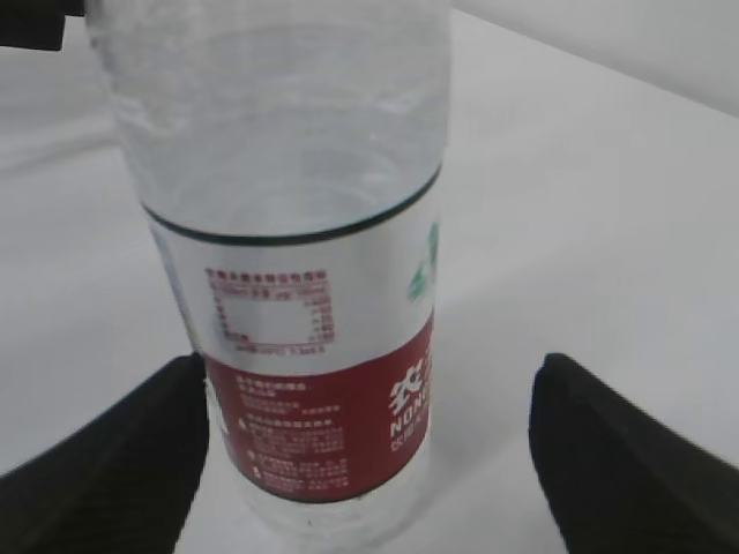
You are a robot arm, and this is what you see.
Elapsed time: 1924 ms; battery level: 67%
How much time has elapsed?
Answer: The elapsed time is 1924 ms.
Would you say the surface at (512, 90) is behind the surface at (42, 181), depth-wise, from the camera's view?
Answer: Yes
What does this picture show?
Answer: It shows a labelled clear plastic bottle on a whitish surface, between two dark gripper fingers.
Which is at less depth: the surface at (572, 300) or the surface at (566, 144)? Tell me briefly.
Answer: I'd say the surface at (572, 300).
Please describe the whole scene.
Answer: A clear plastic bottle with a white and dark red label stands on a plain, pale surface, with its top out of view. Two dark, blurry gripper fingers reach in from the lower left and lower right. A small dark shape also shows in the top left corner.
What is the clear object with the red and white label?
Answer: A plastic water bottle.
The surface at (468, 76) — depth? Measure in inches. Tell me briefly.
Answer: Roughly 18.3 inches from the viewpoint.
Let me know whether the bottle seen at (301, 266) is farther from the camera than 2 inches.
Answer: Yes
